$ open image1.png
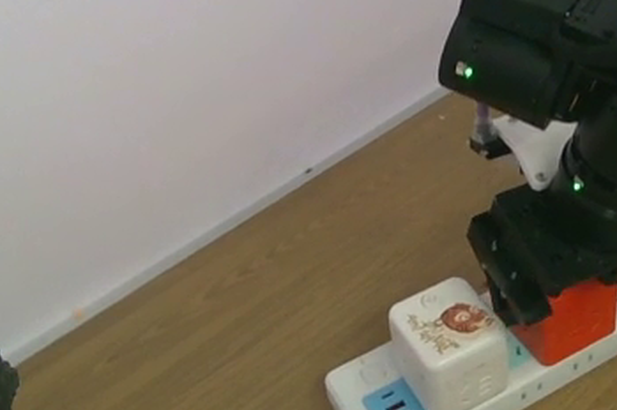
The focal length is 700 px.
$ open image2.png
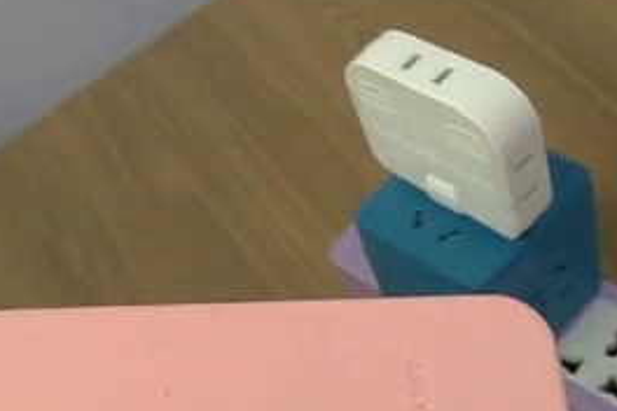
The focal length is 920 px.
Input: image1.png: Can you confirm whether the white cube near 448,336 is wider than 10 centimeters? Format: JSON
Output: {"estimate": false}
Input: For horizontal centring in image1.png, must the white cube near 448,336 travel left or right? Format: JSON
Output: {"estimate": "left"}
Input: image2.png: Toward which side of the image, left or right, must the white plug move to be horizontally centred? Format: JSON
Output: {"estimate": "left"}
